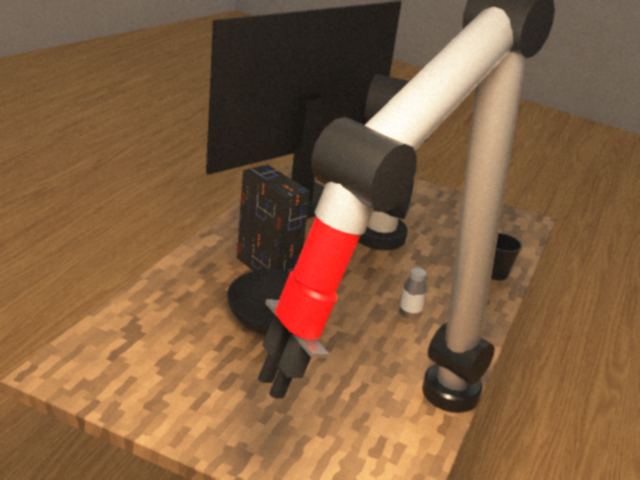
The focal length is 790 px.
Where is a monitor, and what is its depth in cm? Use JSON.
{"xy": [293, 82], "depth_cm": 176.5}
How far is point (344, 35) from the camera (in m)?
1.807
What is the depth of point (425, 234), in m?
1.884
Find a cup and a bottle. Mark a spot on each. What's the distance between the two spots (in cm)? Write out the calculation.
Cup: pixel (505, 256), depth ~ 169.5 cm
Bottle: pixel (413, 294), depth ~ 154.1 cm
Difference in the image plane ~ 22.8 cm
Depth difference = 169.5 - 154.1 = 15.4 cm
Straight-line distance = sqrt(difference in the image plane**2 + depth difference**2) = sqrt(22.8**2 + 15.4**2) = 27.5 cm
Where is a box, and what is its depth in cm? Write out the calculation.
Pixel: (271, 219)
Edge pixels: (269, 268), (277, 170)
Size in pixels = sqrt((277 - 269)**2 + (268 - 170)**2) = 98 px
Real size ~ 20.1 cm
Distance = focal length * real size / size in pixels = 790 * 20.1 / 98 = 162.0 cm
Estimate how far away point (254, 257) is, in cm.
163.8
